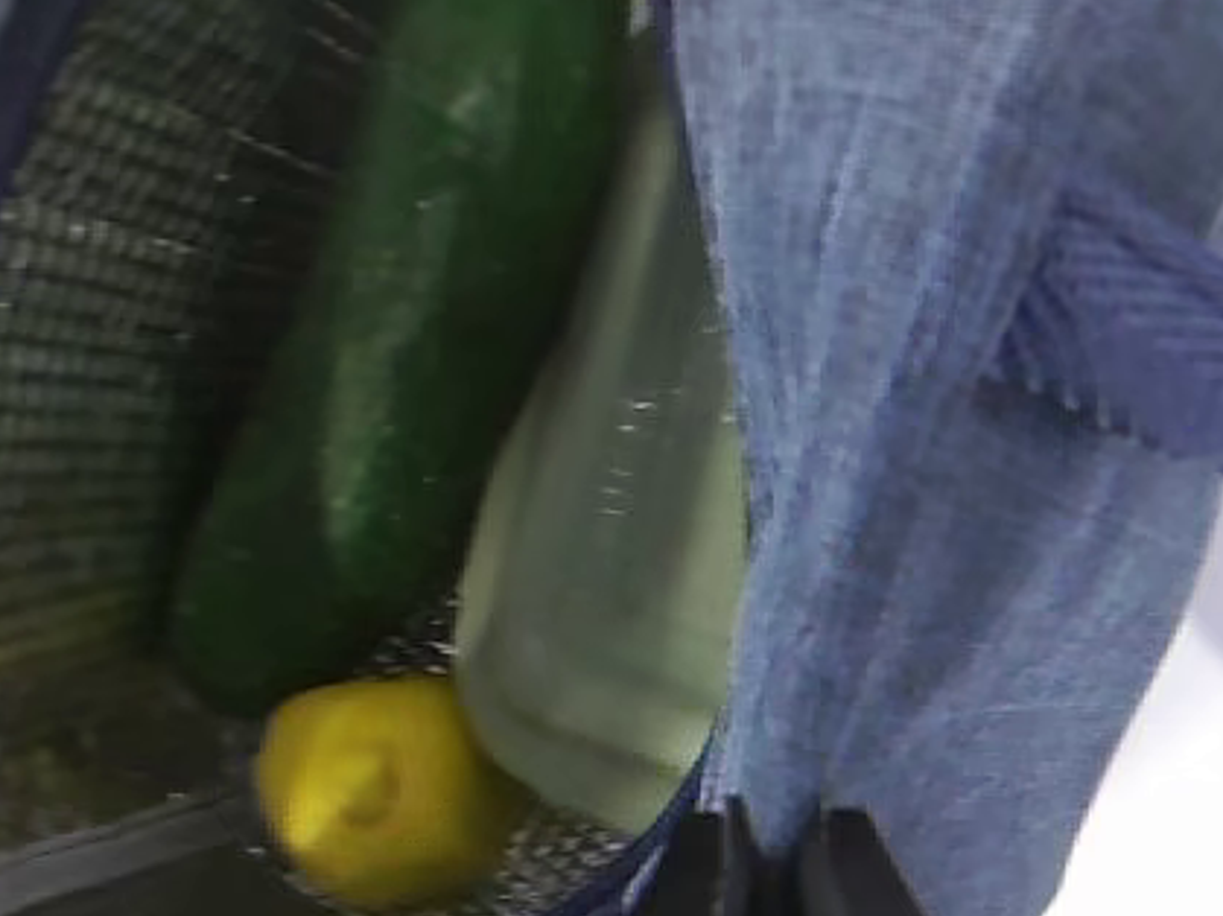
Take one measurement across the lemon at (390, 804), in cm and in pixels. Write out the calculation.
Real span ≈ 4.0 cm
Edge pixels: (313, 690), (455, 901)
Span in the image = √((455 − 313)² + (901 − 690)²) = 254 px
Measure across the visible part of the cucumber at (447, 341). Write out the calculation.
Real span ≈ 3.3 cm
Edge pixels: (307, 291), (535, 373)
Span in the image = √((535 − 307)² + (373 − 291)²) = 242 px
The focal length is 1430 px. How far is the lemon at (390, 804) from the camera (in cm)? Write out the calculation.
Depth = focal length × real span / span in the image = 1430 × 4.0 / 254 = 22.5 cm
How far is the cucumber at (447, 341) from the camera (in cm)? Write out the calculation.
Depth = focal length × real span / span in the image = 1430 × 3.3 / 242 = 19.5 cm
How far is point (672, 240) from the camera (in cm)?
20.1
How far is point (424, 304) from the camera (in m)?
0.196
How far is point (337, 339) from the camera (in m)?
0.200
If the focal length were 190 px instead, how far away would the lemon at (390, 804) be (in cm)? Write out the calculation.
Depth = focal length × real span / span in the image = 190 × 4.0 / 254 = 3.0 cm
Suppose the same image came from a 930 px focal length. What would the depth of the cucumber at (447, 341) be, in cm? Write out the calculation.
Depth = focal length × real span / span in the image = 930 × 3.3 / 242 = 12.7 cm
